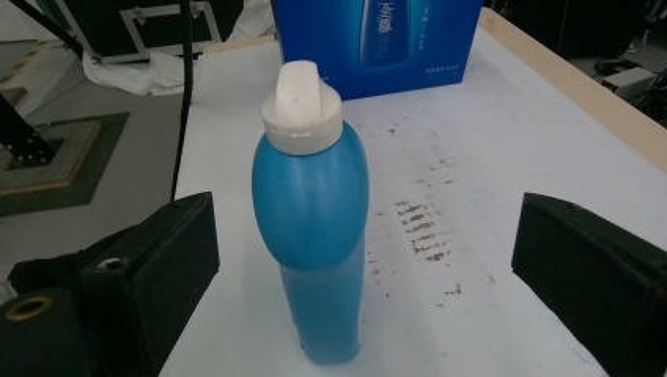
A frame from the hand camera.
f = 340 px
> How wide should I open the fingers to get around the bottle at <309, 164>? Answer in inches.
approximately 1.8 inches
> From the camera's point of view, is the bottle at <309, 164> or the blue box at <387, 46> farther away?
the blue box
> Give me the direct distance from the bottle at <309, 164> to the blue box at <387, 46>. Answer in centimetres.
approximately 35.5 centimetres
